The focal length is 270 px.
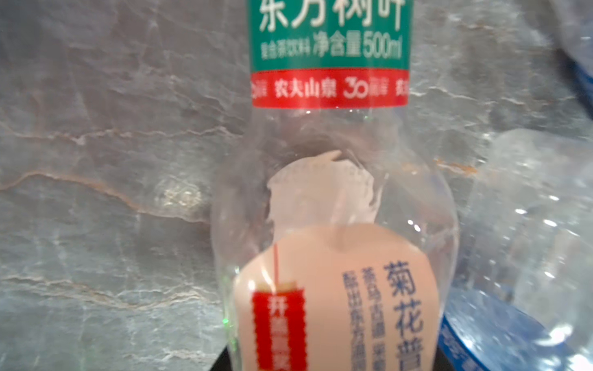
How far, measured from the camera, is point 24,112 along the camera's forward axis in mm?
106

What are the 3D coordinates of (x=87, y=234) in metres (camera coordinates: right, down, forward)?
(-0.080, 0.017, 0.119)

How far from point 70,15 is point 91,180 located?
0.053m

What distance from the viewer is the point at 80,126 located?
10.7cm

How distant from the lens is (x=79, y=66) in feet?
0.334

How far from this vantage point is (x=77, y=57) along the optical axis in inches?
3.98

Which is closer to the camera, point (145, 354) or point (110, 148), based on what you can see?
point (110, 148)

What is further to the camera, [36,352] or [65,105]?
[36,352]

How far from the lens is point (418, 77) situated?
0.105 metres

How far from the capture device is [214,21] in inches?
3.88

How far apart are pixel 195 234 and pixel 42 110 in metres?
0.065

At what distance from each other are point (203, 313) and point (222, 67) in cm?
9.8

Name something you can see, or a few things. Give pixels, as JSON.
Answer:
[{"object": "tea bottle", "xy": [331, 224]}]

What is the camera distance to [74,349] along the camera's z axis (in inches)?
5.22

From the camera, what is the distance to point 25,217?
116 millimetres

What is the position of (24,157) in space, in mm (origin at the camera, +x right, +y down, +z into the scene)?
(-95, -10, 110)
